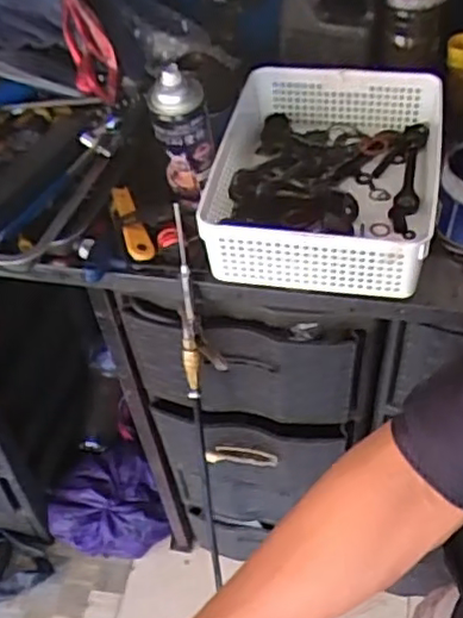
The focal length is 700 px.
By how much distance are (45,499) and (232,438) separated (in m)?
0.628

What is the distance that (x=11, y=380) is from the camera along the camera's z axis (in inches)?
55.67

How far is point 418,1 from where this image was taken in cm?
86.8

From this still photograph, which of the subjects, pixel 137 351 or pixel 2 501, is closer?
pixel 137 351

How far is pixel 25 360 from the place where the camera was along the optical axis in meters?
1.434

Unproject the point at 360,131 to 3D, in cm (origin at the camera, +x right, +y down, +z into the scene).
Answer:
(17.6, -23.4, 97.1)

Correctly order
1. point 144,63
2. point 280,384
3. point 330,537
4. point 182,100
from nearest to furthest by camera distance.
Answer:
point 330,537 < point 182,100 < point 280,384 < point 144,63

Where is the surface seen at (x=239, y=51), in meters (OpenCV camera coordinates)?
(0.015, -0.347, 1.018)

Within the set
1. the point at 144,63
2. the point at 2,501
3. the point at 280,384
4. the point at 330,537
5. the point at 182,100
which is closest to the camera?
the point at 330,537

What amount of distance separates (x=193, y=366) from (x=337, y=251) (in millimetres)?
253

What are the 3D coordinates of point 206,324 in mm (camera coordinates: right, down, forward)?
(-29, 23, 865)

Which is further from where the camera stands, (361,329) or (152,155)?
(152,155)

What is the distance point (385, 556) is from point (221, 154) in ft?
1.754

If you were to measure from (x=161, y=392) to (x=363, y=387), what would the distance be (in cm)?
29.1

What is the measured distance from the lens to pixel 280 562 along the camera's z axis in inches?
16.60

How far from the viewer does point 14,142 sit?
0.882 metres

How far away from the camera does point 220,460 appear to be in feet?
3.384

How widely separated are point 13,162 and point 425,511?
64.3 cm

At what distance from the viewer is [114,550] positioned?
1441 mm

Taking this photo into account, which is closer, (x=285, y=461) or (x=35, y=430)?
(x=285, y=461)

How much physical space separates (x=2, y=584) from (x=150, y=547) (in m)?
0.312

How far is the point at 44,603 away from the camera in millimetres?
1434

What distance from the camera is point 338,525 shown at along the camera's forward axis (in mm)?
418
